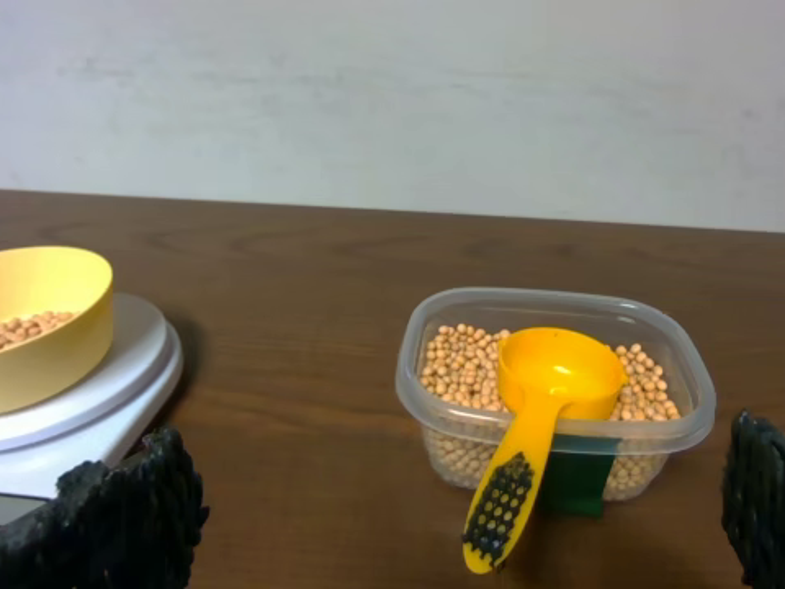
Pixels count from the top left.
(1) Check which is nearer my gripper tips — the scale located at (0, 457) or the bowl located at (7, 285).
Solution: the scale
(2) The yellow scoop within 8 cm of the fingers' ends? True or false?
Solution: false
